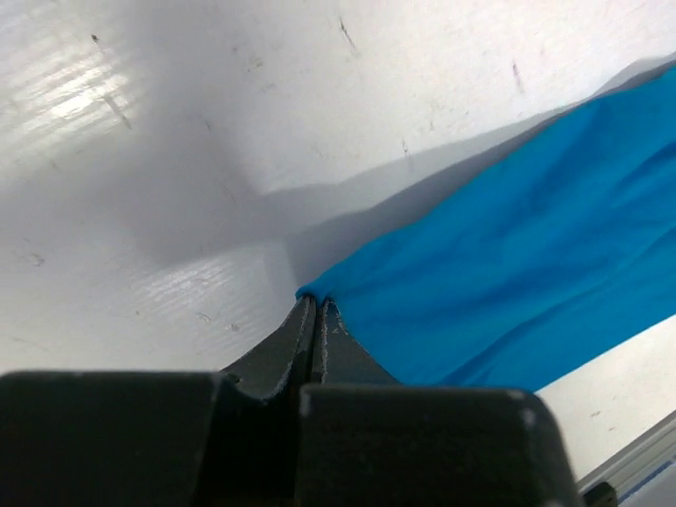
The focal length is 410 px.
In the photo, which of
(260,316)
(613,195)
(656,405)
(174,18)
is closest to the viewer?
(174,18)

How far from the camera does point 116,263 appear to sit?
161 mm

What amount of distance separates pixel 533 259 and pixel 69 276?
22.1cm

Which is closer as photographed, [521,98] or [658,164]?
[521,98]

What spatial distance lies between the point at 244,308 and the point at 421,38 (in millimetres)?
139

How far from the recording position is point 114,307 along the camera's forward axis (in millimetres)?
168

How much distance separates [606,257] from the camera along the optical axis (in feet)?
0.778

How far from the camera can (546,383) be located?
0.921 ft

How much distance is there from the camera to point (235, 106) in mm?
154

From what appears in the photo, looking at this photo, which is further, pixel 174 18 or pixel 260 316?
pixel 260 316

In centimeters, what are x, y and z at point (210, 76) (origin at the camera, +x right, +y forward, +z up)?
(-4.5, 14.7, 6.4)

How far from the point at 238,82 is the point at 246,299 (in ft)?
0.299

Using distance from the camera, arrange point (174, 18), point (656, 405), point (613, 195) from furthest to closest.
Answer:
1. point (656, 405)
2. point (613, 195)
3. point (174, 18)

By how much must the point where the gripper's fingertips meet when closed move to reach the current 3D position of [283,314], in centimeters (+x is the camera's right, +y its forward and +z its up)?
(-1.9, 4.9, -1.0)

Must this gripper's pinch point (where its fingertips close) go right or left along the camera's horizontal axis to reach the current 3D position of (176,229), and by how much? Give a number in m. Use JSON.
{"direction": "left", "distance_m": 0.058}

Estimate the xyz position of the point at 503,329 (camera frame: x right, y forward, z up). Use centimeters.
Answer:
(9.6, 23.6, -4.2)

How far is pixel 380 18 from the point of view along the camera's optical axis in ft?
0.526

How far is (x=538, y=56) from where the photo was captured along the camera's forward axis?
0.192m

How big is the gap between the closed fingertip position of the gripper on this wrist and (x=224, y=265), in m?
0.053

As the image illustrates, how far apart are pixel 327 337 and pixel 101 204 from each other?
0.347 ft

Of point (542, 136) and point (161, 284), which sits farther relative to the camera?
point (542, 136)

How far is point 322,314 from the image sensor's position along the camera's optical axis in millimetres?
122

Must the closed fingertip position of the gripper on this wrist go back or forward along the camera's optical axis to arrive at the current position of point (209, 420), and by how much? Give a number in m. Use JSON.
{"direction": "back", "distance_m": 0.115}

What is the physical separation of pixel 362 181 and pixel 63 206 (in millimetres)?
117

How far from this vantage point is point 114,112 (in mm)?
141

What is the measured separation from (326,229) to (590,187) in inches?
5.68

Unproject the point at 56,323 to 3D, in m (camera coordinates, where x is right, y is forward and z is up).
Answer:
(-0.111, 0.162, -0.027)
